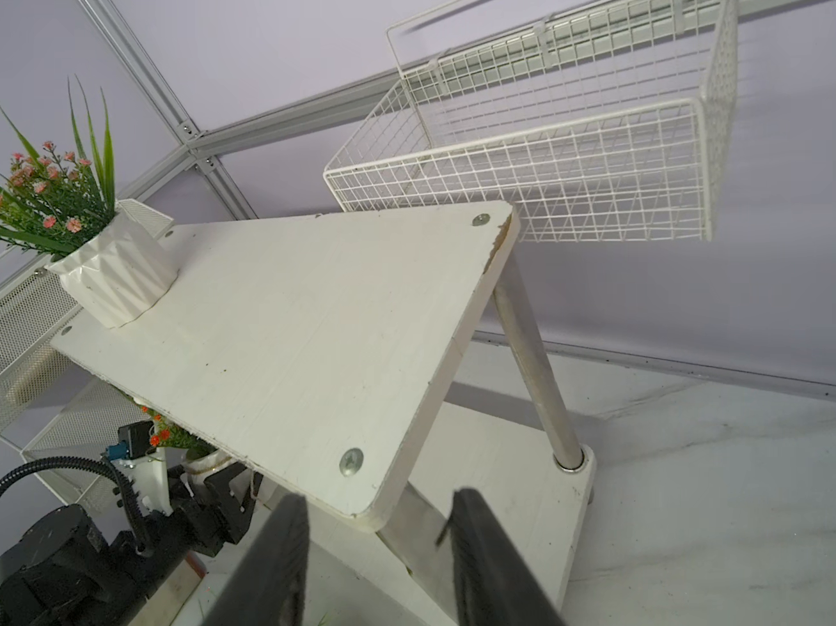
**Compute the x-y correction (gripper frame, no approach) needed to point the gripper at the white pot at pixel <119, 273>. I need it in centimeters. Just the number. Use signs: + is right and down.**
(-24.5, 9.7)

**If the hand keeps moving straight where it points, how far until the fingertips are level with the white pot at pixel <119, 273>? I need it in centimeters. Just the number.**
29.9

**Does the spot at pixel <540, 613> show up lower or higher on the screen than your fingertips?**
lower

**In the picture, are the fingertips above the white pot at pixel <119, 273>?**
no

